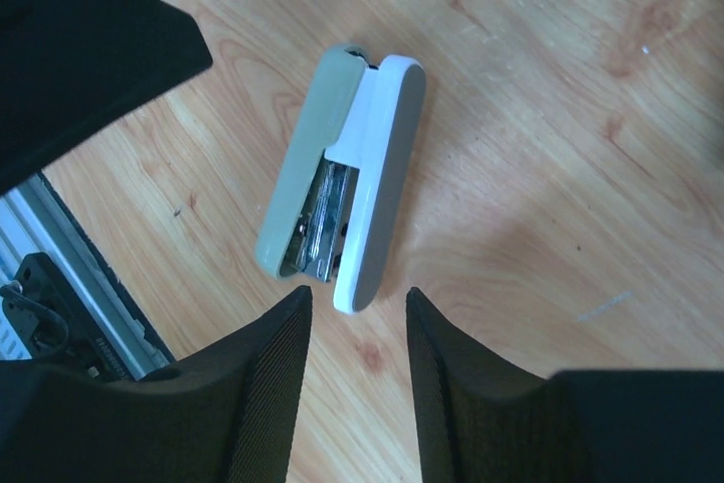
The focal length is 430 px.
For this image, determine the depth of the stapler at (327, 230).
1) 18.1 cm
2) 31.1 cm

1

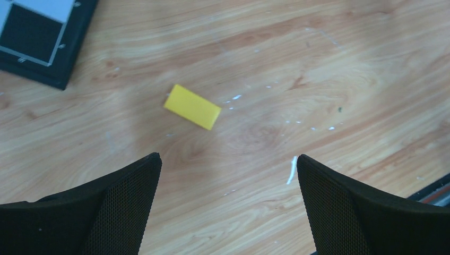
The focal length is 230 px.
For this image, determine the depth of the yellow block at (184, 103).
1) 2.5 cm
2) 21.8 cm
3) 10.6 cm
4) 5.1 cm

2

